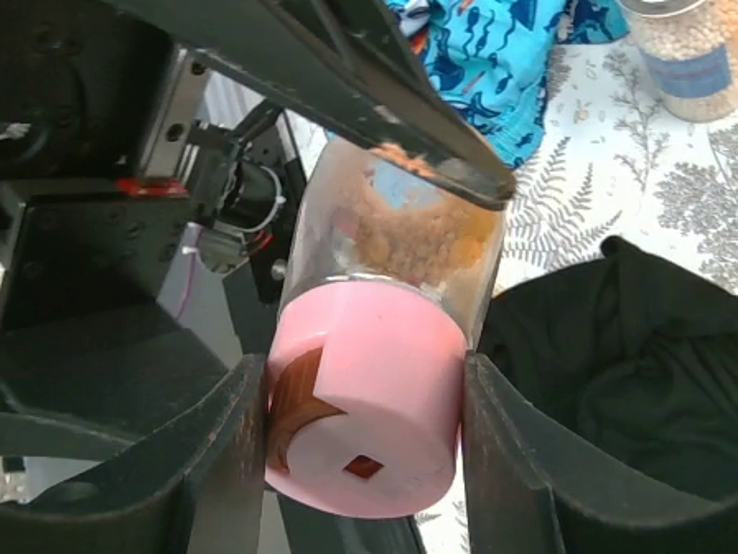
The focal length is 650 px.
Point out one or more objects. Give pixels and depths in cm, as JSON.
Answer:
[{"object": "silver-lidded jar", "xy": [686, 4], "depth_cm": 31.1}, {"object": "pink lid", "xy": [376, 404], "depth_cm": 12.4}]

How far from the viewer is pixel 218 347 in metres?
0.643

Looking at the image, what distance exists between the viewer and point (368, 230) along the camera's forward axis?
0.150 meters

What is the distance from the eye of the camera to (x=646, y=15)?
32.4 centimetres

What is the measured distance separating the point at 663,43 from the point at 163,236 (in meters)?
0.294

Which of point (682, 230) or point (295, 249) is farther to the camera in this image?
point (682, 230)

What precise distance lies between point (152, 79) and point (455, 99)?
1.140 ft

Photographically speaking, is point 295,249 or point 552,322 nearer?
point 295,249

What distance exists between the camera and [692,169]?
0.426 meters

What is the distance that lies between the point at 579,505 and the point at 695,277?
1.217 feet

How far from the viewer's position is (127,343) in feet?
0.586

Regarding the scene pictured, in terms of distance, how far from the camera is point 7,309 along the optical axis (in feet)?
0.529

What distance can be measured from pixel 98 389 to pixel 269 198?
18.15 inches

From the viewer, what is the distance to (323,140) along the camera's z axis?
0.621m

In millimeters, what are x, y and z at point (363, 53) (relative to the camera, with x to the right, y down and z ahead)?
(-1, -46, 133)

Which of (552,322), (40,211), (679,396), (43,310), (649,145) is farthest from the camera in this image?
(649,145)

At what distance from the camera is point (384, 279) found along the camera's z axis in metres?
0.143

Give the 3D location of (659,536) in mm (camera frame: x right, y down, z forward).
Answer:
(20, 18, 44)
